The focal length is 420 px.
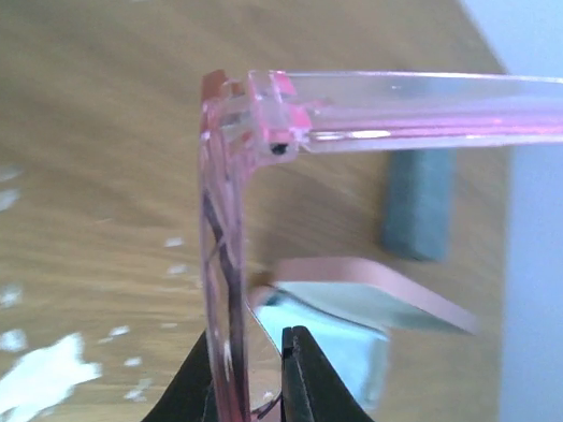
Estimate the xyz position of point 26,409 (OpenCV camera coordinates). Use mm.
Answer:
(-107, 83, 170)

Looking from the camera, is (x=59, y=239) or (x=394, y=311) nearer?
(x=59, y=239)

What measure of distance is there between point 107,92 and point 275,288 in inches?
5.75

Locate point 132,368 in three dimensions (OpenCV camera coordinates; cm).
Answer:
(-7.4, 7.8, 20.6)

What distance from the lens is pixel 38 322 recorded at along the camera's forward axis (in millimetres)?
174

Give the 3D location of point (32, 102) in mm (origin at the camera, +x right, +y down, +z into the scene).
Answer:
(-107, -47, 174)

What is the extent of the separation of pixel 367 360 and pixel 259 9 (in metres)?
0.284

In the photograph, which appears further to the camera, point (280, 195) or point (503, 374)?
point (503, 374)

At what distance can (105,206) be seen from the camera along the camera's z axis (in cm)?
19.7

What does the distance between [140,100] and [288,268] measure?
0.408 feet

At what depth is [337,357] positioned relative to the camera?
0.325 meters

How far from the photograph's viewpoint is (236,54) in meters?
0.260

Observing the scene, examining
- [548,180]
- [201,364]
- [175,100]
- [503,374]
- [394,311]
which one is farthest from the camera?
[548,180]

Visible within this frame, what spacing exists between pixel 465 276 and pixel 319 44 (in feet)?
1.159

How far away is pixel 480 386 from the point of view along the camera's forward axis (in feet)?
1.839

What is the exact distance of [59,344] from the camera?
181 mm

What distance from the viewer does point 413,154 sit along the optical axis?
1.238 feet

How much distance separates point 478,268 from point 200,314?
1.457 ft

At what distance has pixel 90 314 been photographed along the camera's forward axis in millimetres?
191

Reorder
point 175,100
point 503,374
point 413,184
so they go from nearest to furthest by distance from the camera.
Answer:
point 175,100
point 413,184
point 503,374

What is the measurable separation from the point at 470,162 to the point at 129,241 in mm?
473

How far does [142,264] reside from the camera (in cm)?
21.1
